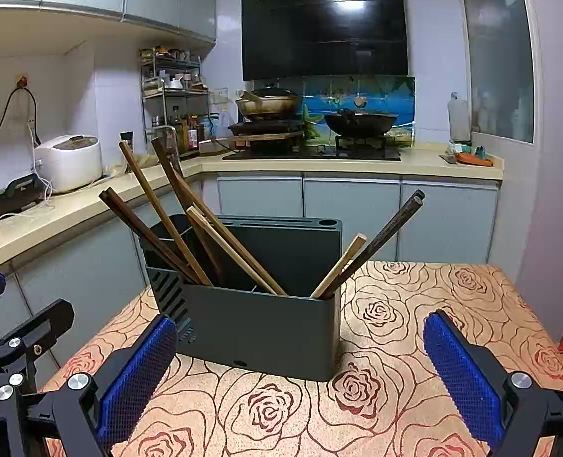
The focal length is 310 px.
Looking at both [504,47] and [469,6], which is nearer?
[504,47]

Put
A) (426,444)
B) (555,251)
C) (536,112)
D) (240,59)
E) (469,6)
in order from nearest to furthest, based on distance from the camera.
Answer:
(426,444) < (536,112) < (555,251) < (469,6) < (240,59)

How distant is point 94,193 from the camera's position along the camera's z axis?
34.54 inches

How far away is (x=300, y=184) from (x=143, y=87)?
3.125 ft

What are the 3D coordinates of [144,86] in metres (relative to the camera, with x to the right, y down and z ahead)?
(-0.691, -0.706, 1.312)

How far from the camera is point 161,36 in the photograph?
4.013 ft

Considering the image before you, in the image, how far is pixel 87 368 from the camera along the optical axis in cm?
31.9

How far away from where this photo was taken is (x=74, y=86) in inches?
42.24

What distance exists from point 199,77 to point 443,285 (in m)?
1.657

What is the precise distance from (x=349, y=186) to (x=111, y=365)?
1.076 meters

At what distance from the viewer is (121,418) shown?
2.65 inches

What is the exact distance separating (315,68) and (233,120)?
0.555 metres

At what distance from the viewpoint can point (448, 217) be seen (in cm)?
100.9

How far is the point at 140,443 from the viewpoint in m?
0.226

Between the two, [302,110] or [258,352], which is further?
[302,110]

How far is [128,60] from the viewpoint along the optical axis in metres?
1.186

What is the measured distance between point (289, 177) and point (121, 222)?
0.626m

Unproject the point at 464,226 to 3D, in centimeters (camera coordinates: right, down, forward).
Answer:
(67.9, -0.8, 100.0)

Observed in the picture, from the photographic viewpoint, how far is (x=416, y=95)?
1362 millimetres

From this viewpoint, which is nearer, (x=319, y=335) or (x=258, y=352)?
(x=319, y=335)

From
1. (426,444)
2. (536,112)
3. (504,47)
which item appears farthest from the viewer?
(504,47)

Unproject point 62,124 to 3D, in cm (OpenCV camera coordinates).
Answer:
(-105.7, -49.4, 113.7)

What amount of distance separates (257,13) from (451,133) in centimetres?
118.8
